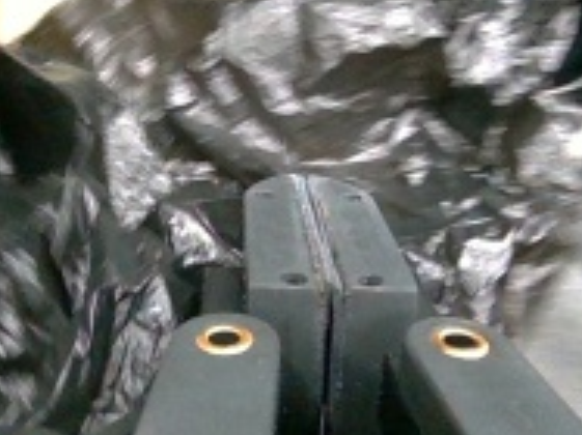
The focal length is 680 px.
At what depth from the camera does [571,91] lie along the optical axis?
1.869m

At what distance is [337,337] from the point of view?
0.265 ft

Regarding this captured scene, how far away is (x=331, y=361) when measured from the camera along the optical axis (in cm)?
8.1

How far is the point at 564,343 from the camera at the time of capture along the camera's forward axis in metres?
1.409

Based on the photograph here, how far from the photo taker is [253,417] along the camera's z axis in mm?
59

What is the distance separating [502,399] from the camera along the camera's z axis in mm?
63
